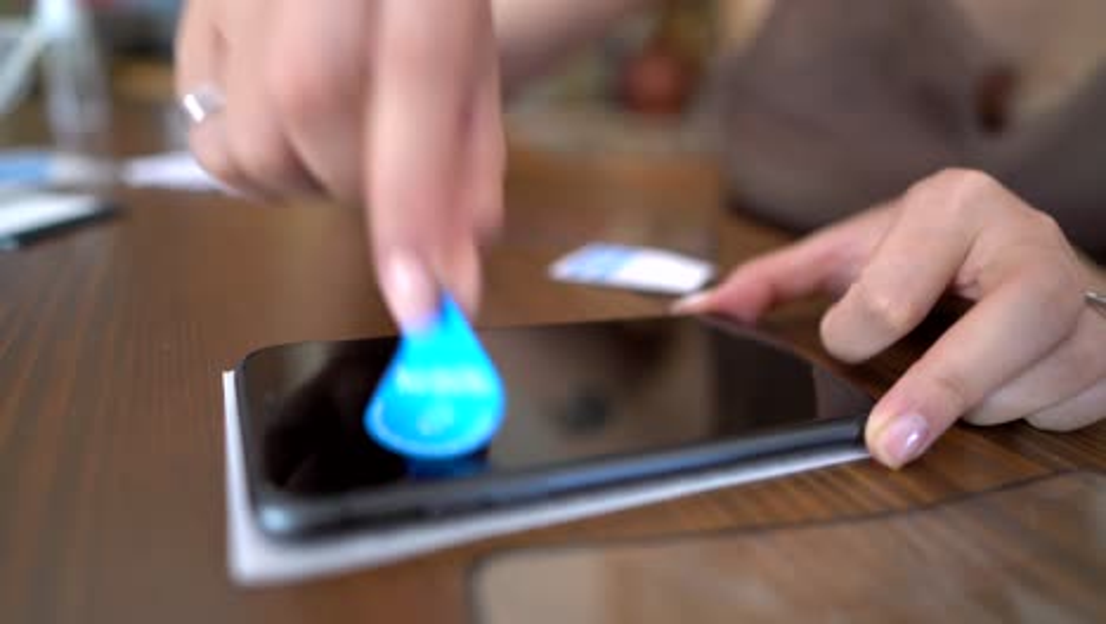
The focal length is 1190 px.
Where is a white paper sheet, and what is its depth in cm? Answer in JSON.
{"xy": [450, 533], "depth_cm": 24.0}
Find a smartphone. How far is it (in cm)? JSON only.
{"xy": [544, 421], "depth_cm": 27.6}
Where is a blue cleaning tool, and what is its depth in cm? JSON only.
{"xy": [438, 393], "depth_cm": 26.8}
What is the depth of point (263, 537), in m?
0.234
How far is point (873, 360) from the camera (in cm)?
34.6
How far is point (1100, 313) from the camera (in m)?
0.318
